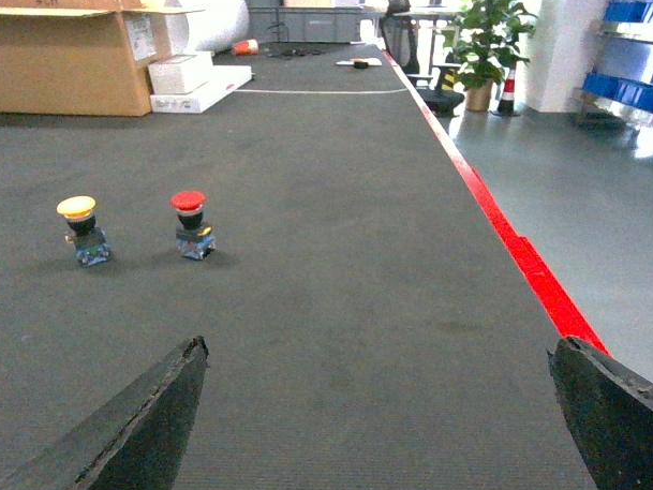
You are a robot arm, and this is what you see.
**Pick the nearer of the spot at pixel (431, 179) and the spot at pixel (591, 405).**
the spot at pixel (591, 405)

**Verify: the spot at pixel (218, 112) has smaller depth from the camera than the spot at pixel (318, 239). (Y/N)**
N

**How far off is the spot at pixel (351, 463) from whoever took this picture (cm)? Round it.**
around 31 cm

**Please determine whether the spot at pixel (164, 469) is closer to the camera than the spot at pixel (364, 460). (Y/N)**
Y

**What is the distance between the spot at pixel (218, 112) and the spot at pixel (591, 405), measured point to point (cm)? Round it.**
around 124 cm

